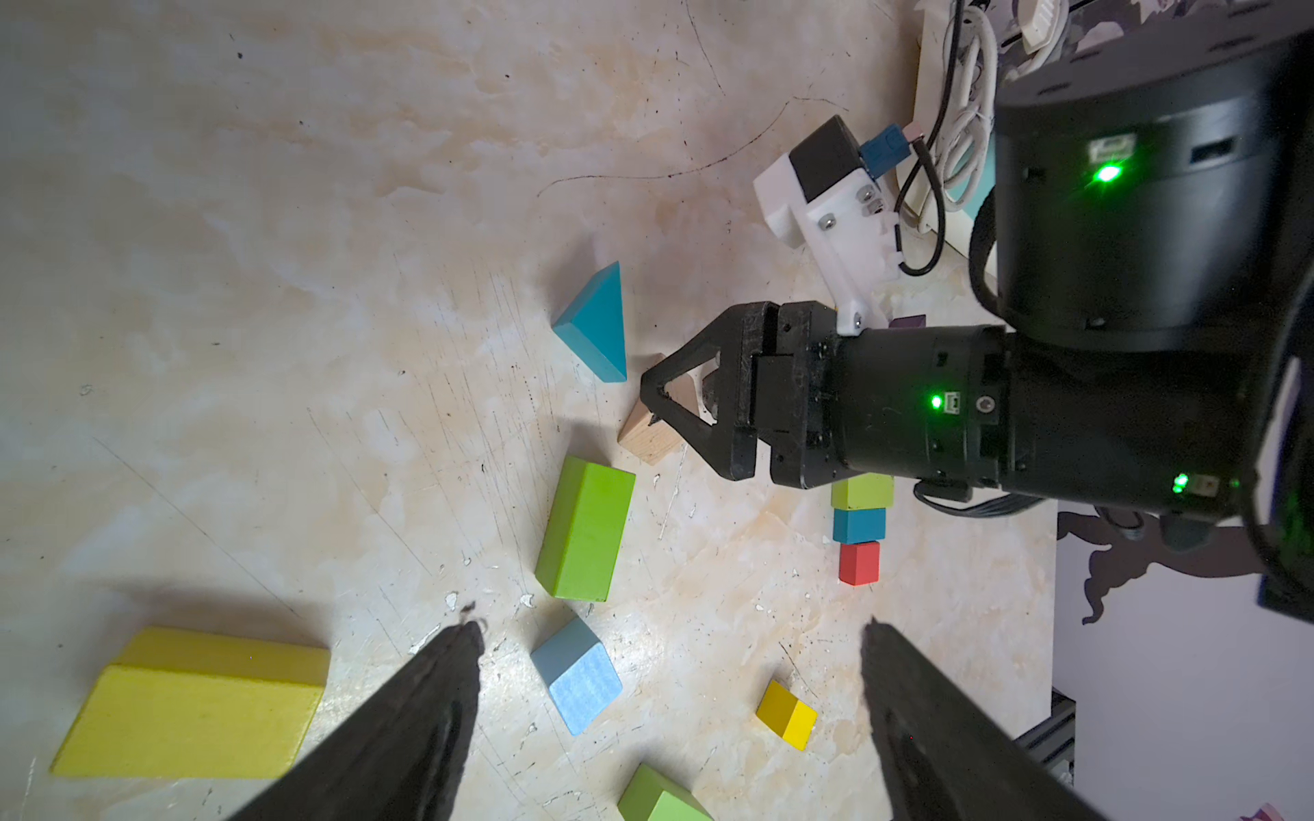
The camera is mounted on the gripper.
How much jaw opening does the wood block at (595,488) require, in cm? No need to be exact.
4
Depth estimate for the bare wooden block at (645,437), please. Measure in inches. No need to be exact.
11
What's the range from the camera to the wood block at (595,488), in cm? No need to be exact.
22
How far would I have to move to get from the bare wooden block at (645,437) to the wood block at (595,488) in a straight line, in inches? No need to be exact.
2
